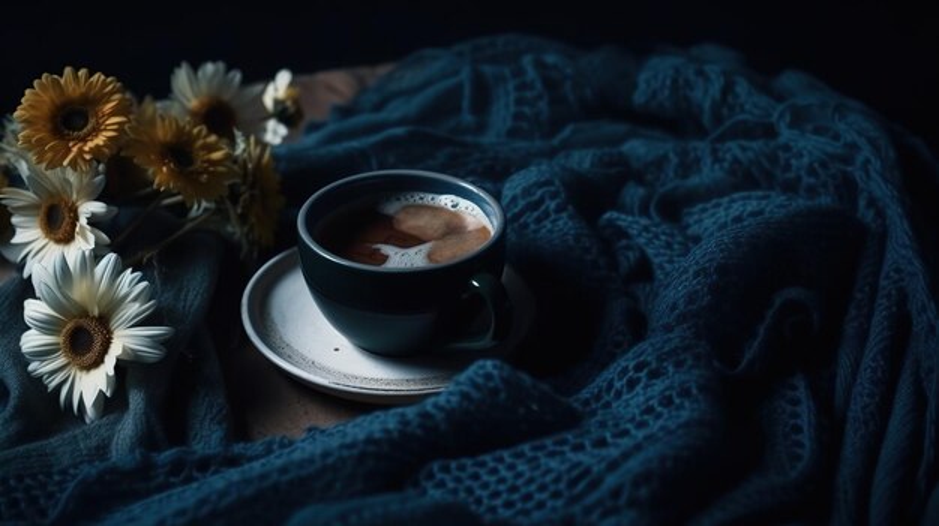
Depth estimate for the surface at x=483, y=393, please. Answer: Maybe 77.3 cm.
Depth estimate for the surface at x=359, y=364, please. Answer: Maybe 84.6 cm.
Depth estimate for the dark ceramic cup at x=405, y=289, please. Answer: Maybe 81.0 cm.
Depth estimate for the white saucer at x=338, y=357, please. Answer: Maybe 85.1 cm.
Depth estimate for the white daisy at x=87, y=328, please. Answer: Maybe 82.7 cm.
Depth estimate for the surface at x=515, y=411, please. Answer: Maybe 78.1 cm.
